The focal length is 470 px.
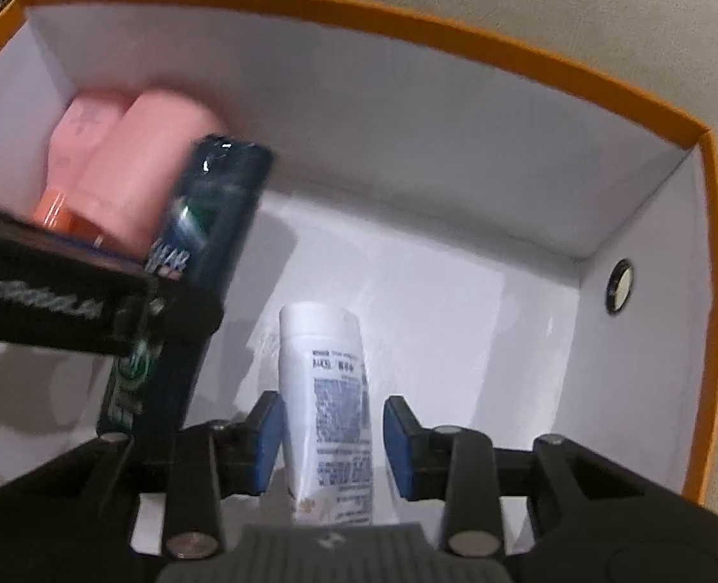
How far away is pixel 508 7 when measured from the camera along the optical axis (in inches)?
8.63

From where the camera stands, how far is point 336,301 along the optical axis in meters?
0.207

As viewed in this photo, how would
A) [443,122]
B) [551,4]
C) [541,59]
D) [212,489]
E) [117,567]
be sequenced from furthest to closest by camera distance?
[551,4] → [443,122] → [541,59] → [212,489] → [117,567]

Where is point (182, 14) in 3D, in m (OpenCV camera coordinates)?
(-0.065, -0.104, 0.151)

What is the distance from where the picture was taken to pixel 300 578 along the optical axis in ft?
0.164

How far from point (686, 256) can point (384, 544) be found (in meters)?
0.128

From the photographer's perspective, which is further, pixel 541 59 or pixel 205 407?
pixel 205 407

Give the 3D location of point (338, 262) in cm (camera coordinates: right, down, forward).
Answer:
(-0.9, -1.3, 21.4)

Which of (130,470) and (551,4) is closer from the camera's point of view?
(130,470)

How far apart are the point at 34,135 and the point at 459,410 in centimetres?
25.4

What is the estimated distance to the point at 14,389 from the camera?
0.198 m

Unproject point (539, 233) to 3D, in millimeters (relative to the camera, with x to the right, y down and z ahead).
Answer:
(81, -26, 207)

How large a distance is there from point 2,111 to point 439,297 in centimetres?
23.4

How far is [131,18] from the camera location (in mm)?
157

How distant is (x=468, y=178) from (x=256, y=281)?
0.329 feet

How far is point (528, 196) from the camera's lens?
18.8 centimetres

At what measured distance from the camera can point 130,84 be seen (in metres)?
0.197

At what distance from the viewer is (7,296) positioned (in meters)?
0.087

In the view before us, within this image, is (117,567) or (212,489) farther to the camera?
(212,489)

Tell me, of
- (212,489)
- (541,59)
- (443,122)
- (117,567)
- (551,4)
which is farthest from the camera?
(551,4)

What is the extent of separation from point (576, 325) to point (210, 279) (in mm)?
157

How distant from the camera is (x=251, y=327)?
0.667ft

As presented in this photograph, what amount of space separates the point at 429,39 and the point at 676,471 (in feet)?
0.472
